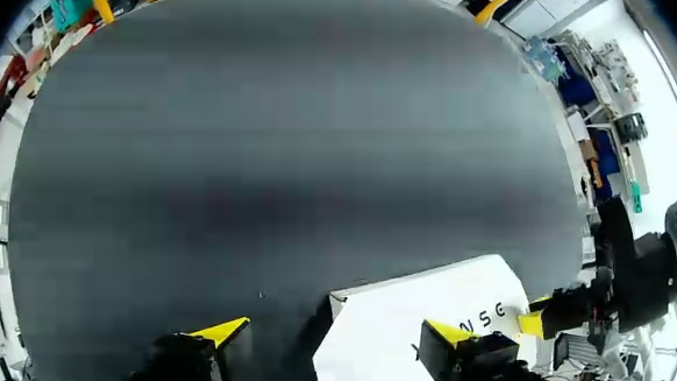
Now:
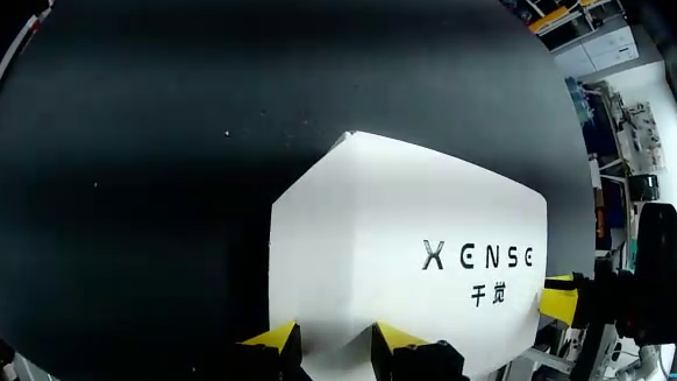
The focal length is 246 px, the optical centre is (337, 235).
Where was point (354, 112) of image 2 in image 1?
[342, 251]
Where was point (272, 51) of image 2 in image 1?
[268, 214]
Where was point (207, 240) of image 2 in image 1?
[273, 360]
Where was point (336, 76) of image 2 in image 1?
[322, 223]
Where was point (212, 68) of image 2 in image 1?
[228, 242]
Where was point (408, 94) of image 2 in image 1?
[380, 214]
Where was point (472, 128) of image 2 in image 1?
[437, 214]
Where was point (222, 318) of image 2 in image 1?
out of view
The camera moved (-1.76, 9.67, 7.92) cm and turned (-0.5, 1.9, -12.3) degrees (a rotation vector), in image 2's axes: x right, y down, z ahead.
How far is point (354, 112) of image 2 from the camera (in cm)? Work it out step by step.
Same point in image 1: (342, 251)
Lens distortion: too large to triangulate
Depth by eye ≈ 15.2 cm
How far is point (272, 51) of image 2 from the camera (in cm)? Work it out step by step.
Same point in image 1: (268, 214)
Lens distortion: too large to triangulate
Depth by eye ≈ 13.5 cm
